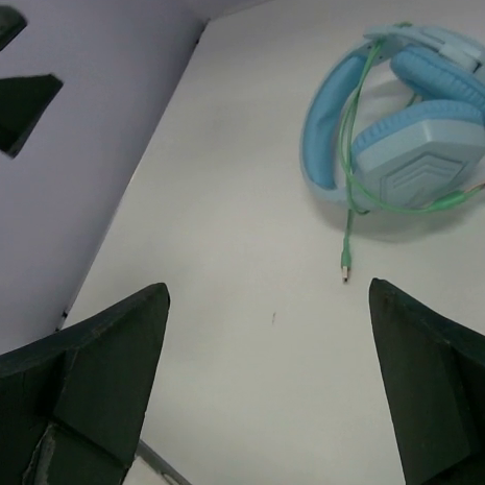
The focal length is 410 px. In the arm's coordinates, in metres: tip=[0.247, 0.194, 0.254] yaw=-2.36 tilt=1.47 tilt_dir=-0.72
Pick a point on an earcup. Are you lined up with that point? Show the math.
Earcup: pixel (418, 67)
Where the gripper would land if it went straight down: (456, 399)
Offset right in the picture ≈ 0.055 m (as if seen from straight overhead; perspective puts the point's pixel left of the landing spot)
Offset up in the picture ≈ 0.237 m
Picture right, in the arm's axes = (cos(yaw), sin(yaw)) = (cos(-2.36), sin(-2.36)) = (-0.710, -0.704)
Picture up, in the arm's axes = (-sin(yaw), cos(yaw)) = (0.704, -0.710)
Move = offset right · picture right + offset up · picture up = 0.055 · (-0.710, -0.704) + 0.237 · (0.704, -0.710) = (0.128, -0.207) m
Goal = tip + move = (0.247, 0.194) + (0.128, -0.207) = (0.375, -0.013) m
Distance to move = √(0.128² + (-0.207)²) = 0.243 m
Lined up (within 0.02 m)? 0.243 ≥ 0.02, so no
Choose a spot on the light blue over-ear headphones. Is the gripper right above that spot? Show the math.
Light blue over-ear headphones: pixel (407, 164)
Where the gripper would land if it went straight down: (456, 399)
Offset right in the picture ≈ 0.025 m (as if seen from straight overhead; perspective puts the point's pixel left of the landing spot)
Offset up in the picture ≈ 0.151 m
Picture right, in the arm's axes = (cos(yaw), sin(yaw)) = (cos(-2.36), sin(-2.36)) = (-0.710, -0.704)
Picture up, in the arm's axes = (-sin(yaw), cos(yaw)) = (0.704, -0.710)
Move = offset right · picture right + offset up · picture up = 0.025 · (-0.710, -0.704) + 0.151 · (0.704, -0.710) = (0.089, -0.125) m
Goal = tip + move = (0.247, 0.194) + (0.089, -0.125) = (0.336, 0.069) m
Distance to move = √(0.089² + (-0.125)²) = 0.153 m
Lined up (within 0.02 m)? 0.153 ≥ 0.02, so no
